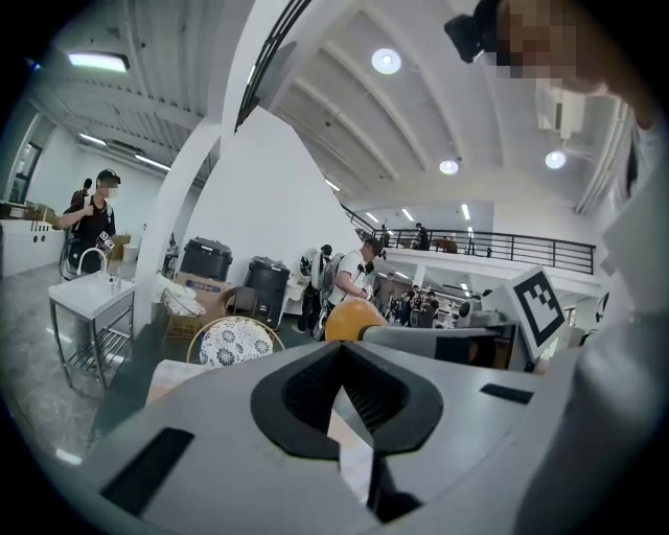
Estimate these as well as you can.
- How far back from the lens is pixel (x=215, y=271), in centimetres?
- Approximately 157.0 cm.
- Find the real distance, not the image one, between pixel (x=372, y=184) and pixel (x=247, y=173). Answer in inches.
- Approximately 241.5 in.
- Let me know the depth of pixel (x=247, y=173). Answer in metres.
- Approximately 2.176 m.
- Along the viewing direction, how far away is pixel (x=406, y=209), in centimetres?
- Approximately 694.8 cm.
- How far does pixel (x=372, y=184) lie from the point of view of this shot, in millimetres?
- Approximately 6879 mm.
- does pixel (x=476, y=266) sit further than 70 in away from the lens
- Yep.
